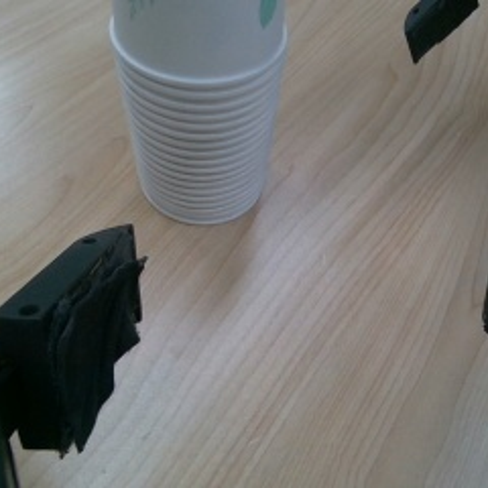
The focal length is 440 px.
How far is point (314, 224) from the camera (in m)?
0.250
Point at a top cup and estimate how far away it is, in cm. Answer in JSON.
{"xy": [192, 39], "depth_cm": 15.2}
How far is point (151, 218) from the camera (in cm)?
24.1
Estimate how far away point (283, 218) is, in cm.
25.0
